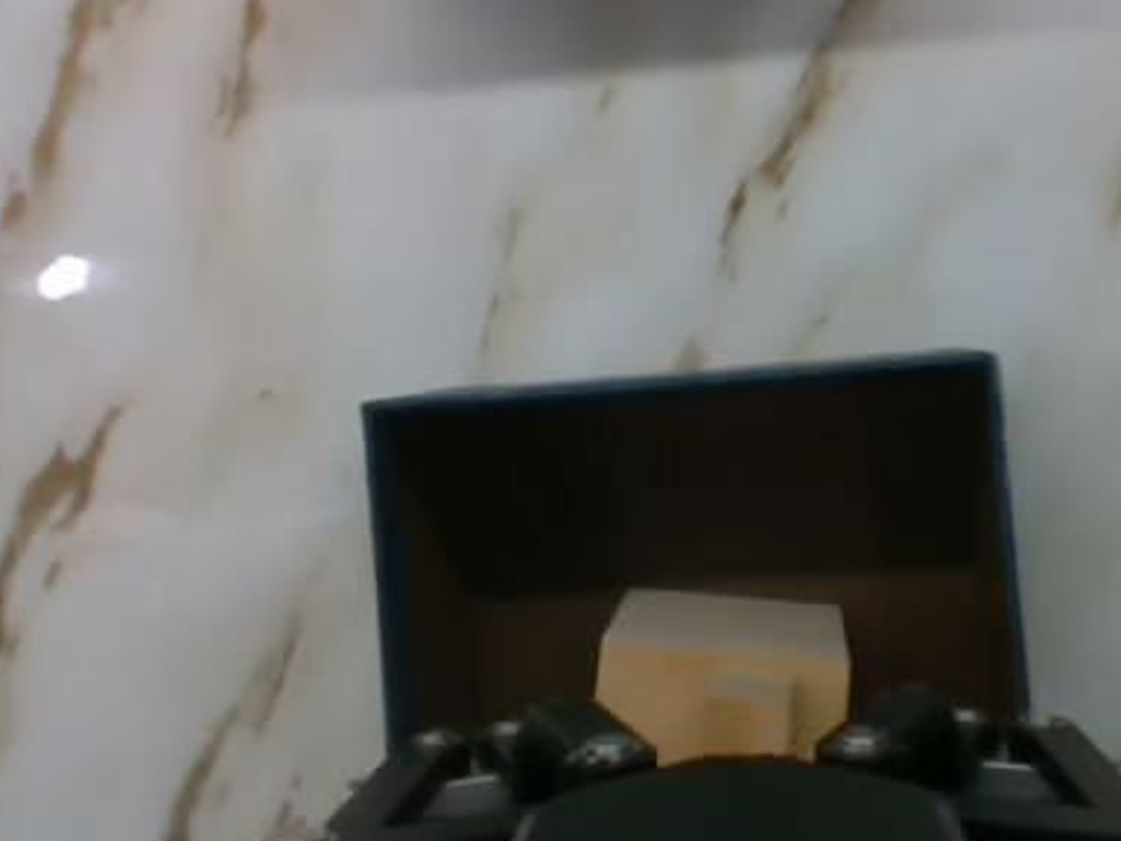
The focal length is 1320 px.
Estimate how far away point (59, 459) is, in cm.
37.6
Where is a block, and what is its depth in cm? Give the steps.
Pixel: (719, 670)
Opposite edges: (596, 677), (848, 677)
Apparent span = 848 − 596 = 252 px
Physical span ≈ 5.9 cm
Distance = focal length × physical span ÷ apparent span = 1320 × 5.9 ÷ 252 = 30.9 cm
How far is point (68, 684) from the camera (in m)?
0.377
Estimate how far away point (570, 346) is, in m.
0.369
